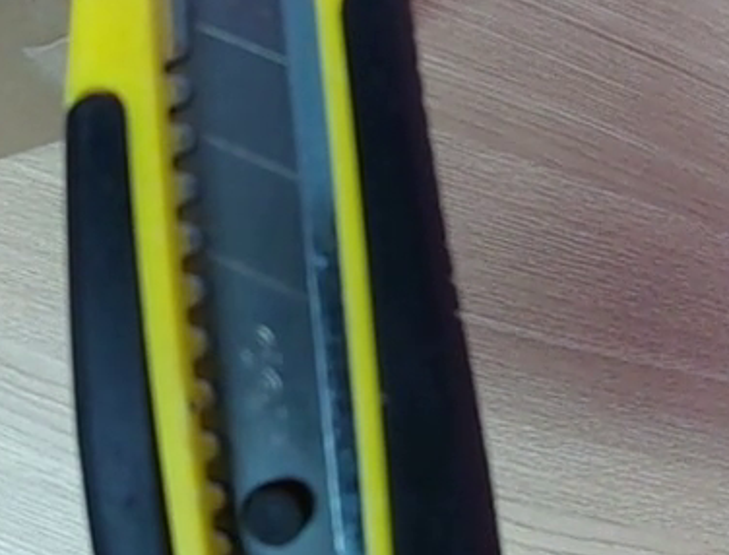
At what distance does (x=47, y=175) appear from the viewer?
0.749ft

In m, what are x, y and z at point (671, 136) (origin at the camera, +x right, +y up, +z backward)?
(0.098, 0.044, -0.243)

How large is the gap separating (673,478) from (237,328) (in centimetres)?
21.6

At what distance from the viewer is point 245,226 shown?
2.38 inches

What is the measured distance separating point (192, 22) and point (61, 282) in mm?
182

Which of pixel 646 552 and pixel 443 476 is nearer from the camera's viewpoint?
pixel 443 476

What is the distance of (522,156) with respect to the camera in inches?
9.39

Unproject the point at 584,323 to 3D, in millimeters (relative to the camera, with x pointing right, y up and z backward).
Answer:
(66, -13, -237)

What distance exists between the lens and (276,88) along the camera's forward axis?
0.06 meters

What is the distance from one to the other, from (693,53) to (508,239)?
3.60 inches

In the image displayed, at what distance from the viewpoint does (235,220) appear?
0.199ft

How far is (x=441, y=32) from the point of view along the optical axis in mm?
239

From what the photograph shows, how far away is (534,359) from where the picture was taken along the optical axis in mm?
236

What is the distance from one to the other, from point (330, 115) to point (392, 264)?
12mm

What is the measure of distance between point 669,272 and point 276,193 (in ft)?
0.68

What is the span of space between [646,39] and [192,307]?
0.23 meters

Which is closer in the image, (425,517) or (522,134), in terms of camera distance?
(425,517)

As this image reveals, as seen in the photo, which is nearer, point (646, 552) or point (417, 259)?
point (417, 259)

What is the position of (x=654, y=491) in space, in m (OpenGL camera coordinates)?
(0.091, -0.066, -0.237)

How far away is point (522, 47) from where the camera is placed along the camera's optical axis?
0.788 feet

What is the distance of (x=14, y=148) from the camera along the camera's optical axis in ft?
0.71
